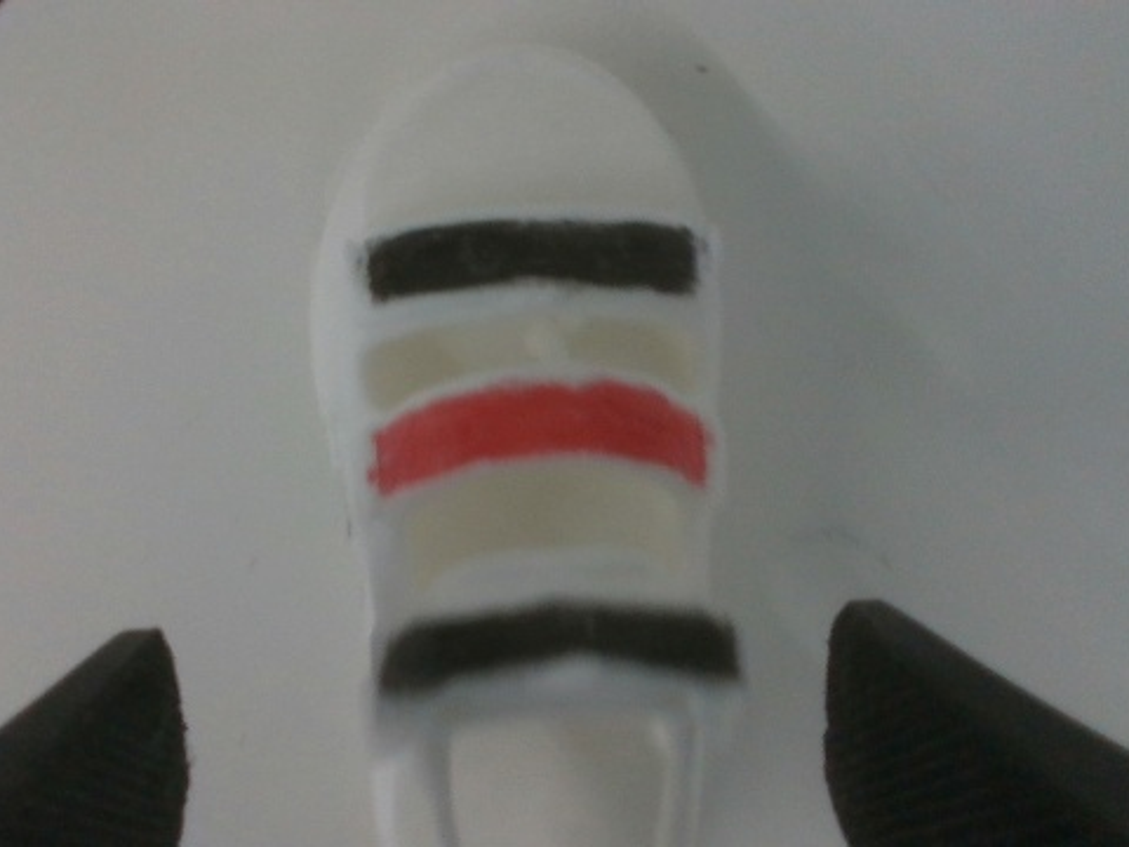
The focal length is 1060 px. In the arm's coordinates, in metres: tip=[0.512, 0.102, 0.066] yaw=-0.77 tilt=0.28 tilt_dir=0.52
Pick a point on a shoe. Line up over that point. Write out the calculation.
Shoe: pixel (535, 448)
Spot straight below the gripper: (519, 668)
Offset right in the image ~ 0.004 m
Offset up in the image ~ 0.025 m
Image right, in the arm's axes = (cos(yaw), sin(yaw)) = (cos(-0.77), sin(-0.77)) = (0.718, -0.696)
Image up, in the arm's axes = (-sin(yaw), cos(yaw)) = (0.696, 0.718)
Move = offset right * image right + offset up * image up = 0.004 * (0.718, -0.696) + 0.025 * (0.696, 0.718) = (0.020, 0.015) m
New position = tip + move = (0.512, 0.102) + (0.020, 0.015) = (0.532, 0.117) m
Distance to move = sqrt(0.020**2 + 0.015**2) = 0.025 m
Lined up before moving (within 0.02 m)? 0.025 >= 0.02, so no
